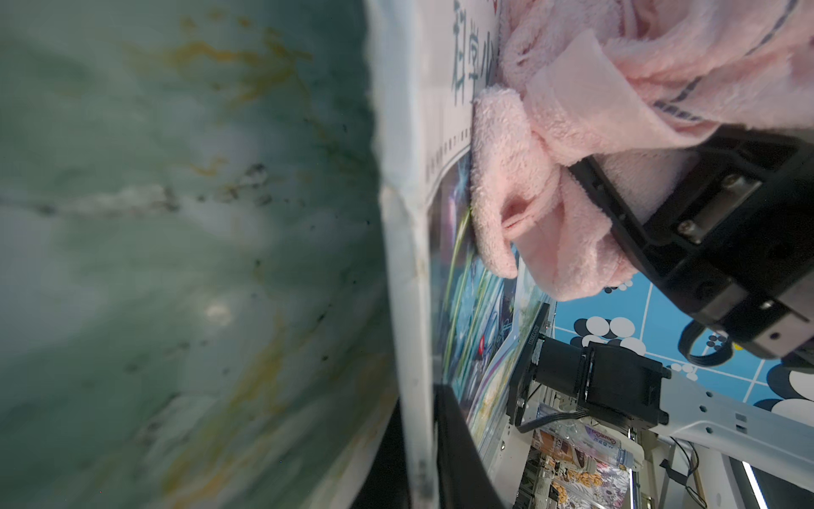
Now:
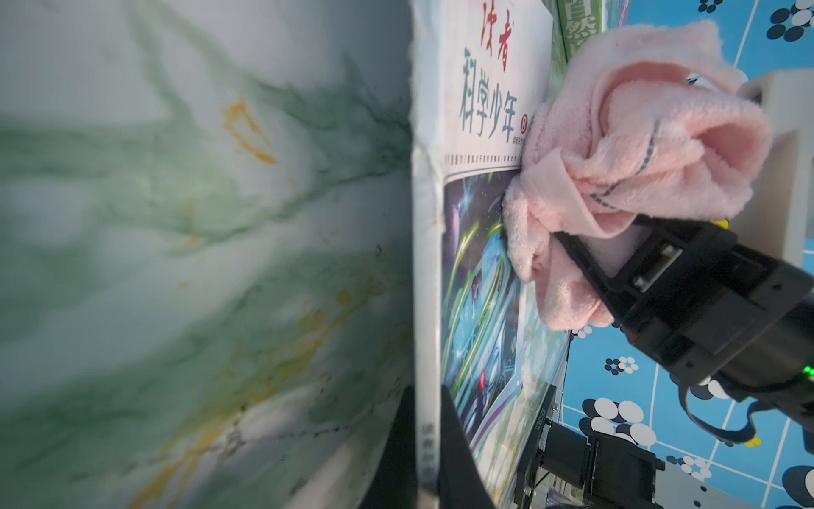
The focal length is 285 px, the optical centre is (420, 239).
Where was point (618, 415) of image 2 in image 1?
[609, 331]
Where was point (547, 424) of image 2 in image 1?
[540, 339]
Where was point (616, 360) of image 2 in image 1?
hidden
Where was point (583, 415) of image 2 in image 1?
[574, 334]
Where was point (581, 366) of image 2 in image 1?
hidden
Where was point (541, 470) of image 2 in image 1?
[533, 383]
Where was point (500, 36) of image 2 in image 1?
out of view
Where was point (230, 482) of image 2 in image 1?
out of view
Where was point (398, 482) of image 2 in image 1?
on the gripper
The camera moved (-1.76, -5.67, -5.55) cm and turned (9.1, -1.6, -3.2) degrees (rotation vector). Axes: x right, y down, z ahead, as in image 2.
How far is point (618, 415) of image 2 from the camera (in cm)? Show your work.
Match in image 1: (609, 331)
Lens distortion: small, but non-square pixels can throw off triangulation
Depth by eye ≈ 65.7 cm
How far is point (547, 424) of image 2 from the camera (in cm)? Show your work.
Match in image 1: (540, 339)
Lens distortion: small, but non-square pixels can throw off triangulation
Depth by eye ≈ 44.2 cm
